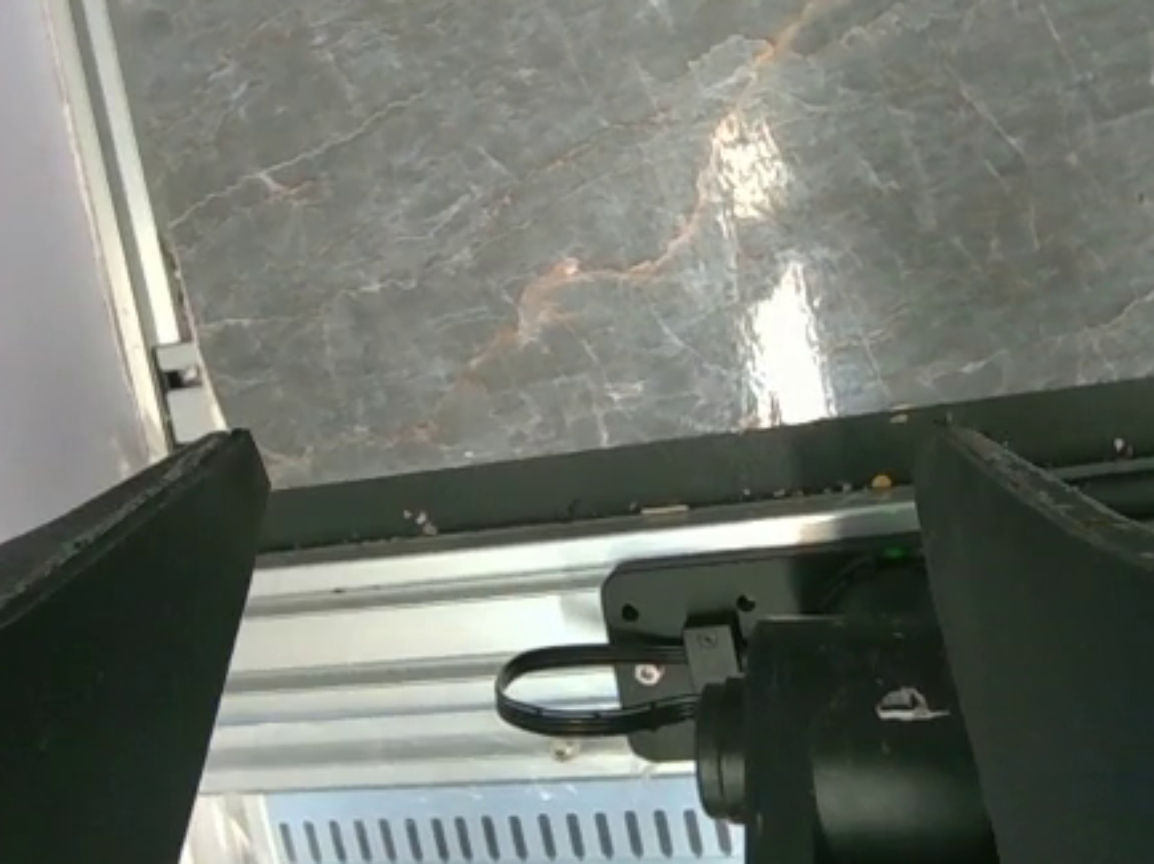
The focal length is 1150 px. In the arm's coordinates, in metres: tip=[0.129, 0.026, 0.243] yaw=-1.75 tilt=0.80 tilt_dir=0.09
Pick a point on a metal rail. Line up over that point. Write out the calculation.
Metal rail: at (442, 610)
Spot straight below the gripper: (780, 279)
Gap right in the picture ≈ -0.122 m
Gap up in the picture ≈ -0.126 m
Picture right, in the arm's axes = (cos(yaw), sin(yaw)) = (cos(-1.75), sin(-1.75)) = (-0.178, -0.984)
Picture up, in the arm's axes = (-sin(yaw), cos(yaw)) = (0.984, -0.178)
Move = gap right × picture right + gap up × picture up = -0.122 × (-0.178, -0.984) + (-0.126) × (0.984, -0.178) = (-0.102, 0.142) m
Target = tip + move = (0.129, 0.026) + (-0.102, 0.142) = (0.027, 0.168) m
Length of the move = √((-0.102)² + 0.142²) = 0.175 m
Lined up to begin with (within 0.02 m)? 0.175 ≥ 0.02, so no
